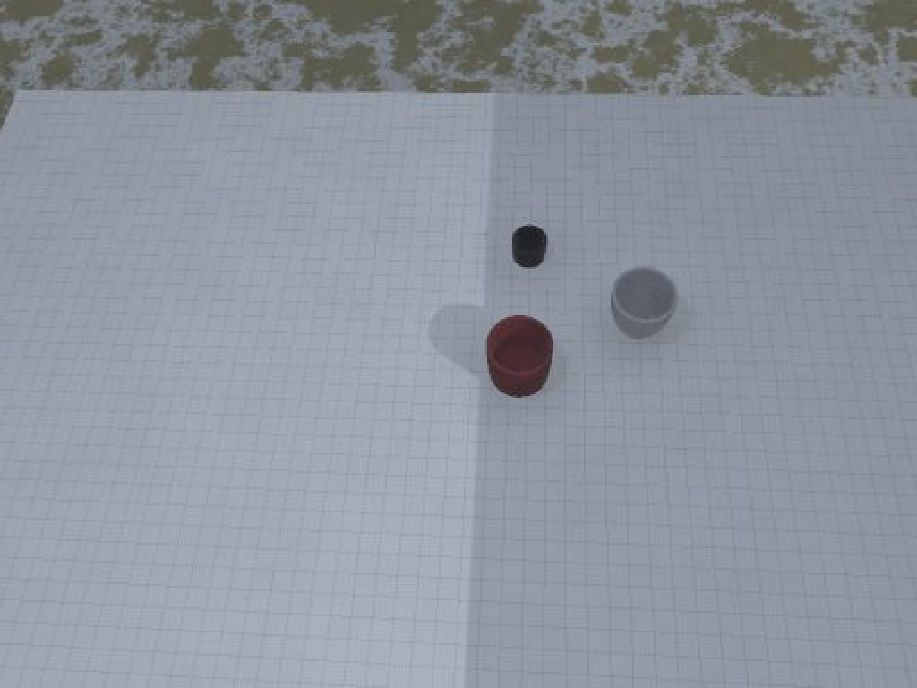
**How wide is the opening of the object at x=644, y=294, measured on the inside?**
roughly 5.1 centimeters

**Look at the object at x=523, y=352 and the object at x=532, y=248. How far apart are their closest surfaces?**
roughly 8.1 centimeters

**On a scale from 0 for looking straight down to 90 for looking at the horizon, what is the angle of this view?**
roughly 28°

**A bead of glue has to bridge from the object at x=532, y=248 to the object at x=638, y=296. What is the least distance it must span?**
roughly 8.0 centimeters

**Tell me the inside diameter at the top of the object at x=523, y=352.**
roughly 5.2 centimeters

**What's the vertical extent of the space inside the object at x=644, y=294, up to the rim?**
roughly 4.5 centimeters

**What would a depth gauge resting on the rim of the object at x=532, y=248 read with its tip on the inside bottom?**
roughly 2.1 centimeters

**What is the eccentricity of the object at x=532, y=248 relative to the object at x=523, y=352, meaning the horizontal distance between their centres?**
roughly 12.7 centimeters

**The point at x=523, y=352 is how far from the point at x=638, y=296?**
roughly 11.9 centimeters

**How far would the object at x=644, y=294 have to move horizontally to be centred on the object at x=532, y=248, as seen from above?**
roughly 12.5 centimeters

